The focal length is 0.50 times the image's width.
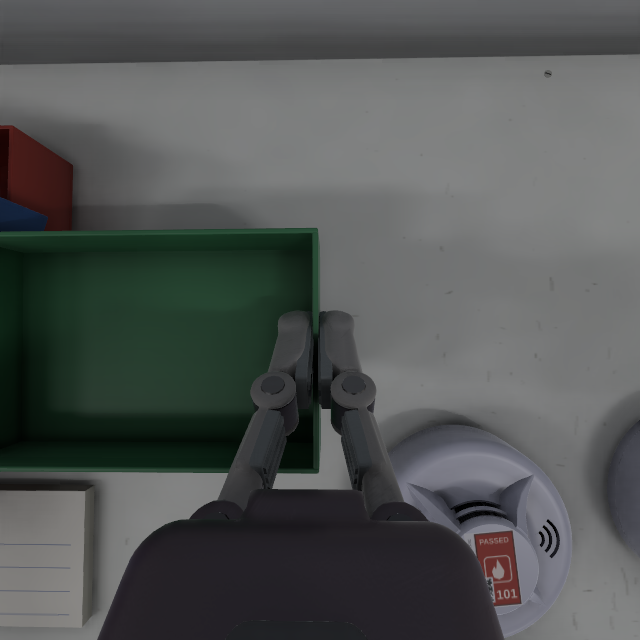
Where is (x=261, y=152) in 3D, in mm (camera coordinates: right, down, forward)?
(-36, -102, 203)

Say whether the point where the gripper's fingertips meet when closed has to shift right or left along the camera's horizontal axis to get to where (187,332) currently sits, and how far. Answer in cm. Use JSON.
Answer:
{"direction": "left", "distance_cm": 5.5}

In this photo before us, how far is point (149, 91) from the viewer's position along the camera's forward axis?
20.6 centimetres

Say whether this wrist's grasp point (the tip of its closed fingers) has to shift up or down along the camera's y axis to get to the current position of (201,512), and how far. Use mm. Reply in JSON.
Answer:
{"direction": "down", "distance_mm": 30}

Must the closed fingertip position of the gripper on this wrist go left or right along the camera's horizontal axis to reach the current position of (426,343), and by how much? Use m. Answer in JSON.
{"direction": "right", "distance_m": 0.065}

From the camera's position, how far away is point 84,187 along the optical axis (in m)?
0.204

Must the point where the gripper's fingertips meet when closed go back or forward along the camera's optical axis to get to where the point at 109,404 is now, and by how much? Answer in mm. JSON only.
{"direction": "forward", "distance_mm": 21}

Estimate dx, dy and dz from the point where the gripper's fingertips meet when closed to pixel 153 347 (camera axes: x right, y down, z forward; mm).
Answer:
(-69, 3, 21)

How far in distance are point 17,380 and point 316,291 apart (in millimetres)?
134

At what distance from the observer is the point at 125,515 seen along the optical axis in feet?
0.646

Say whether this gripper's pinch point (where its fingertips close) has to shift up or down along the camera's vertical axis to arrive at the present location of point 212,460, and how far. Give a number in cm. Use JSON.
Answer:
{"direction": "down", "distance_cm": 4.2}

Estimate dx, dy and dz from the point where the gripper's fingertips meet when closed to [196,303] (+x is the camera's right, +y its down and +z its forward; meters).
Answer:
(-0.051, -0.016, 0.021)

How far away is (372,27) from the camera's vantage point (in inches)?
8.00

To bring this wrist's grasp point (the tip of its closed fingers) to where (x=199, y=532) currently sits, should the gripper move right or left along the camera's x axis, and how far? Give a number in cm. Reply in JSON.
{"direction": "left", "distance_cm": 1.8}

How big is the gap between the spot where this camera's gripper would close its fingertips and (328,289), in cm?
8.4

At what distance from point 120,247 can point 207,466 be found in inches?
3.65

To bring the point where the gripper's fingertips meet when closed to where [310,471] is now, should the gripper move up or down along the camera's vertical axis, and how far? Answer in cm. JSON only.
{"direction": "down", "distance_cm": 4.3}

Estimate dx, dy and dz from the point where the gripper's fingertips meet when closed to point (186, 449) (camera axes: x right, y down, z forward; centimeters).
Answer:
(-5.2, 4.2, 1.2)

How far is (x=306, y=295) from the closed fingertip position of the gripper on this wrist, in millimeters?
28

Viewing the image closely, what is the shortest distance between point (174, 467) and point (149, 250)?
87 millimetres
